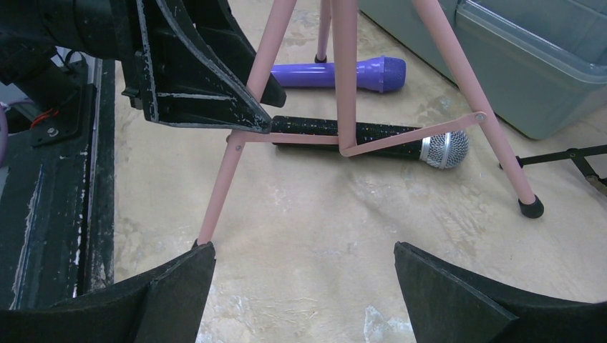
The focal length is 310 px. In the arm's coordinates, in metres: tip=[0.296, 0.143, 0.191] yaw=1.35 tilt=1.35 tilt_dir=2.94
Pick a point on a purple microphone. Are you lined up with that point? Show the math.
Purple microphone: pixel (380, 71)
Going straight down, the gripper lands at: (326, 321)
Offset right in the image ≈ 0.090 m
Offset up in the image ≈ 0.299 m
Image right, in the arm's axes = (cos(yaw), sin(yaw)) = (cos(1.35), sin(1.35)) = (0.219, 0.976)
Image up, in the arm's axes = (-sin(yaw), cos(yaw)) = (-0.976, 0.219)
Move = offset right × image right + offset up × image up = 0.090 × (0.219, 0.976) + 0.299 × (-0.976, 0.219) = (-0.272, 0.153) m
Target = tip + move = (0.296, 0.143) + (-0.272, 0.153) = (0.024, 0.296) m
Distance to move = √((-0.272)² + 0.153²) = 0.312 m
Lined up (within 0.02 m)? 0.312 ≥ 0.02, so no
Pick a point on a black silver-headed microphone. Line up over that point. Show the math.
Black silver-headed microphone: pixel (441, 149)
Going straight down, the gripper lands at: (326, 321)
Offset right in the image ≈ 0.136 m
Offset up in the image ≈ 0.161 m
Image right, in the arm's axes = (cos(yaw), sin(yaw)) = (cos(1.35), sin(1.35)) = (0.219, 0.976)
Image up, in the arm's axes = (-sin(yaw), cos(yaw)) = (-0.976, 0.219)
Move = offset right × image right + offset up × image up = 0.136 × (0.219, 0.976) + 0.161 × (-0.976, 0.219) = (-0.127, 0.168) m
Target = tip + move = (0.296, 0.143) + (-0.127, 0.168) = (0.169, 0.311) m
Distance to move = √((-0.127)² + 0.168²) = 0.211 m
Already lined up (within 0.02 m)? 0.211 ≥ 0.02, so no
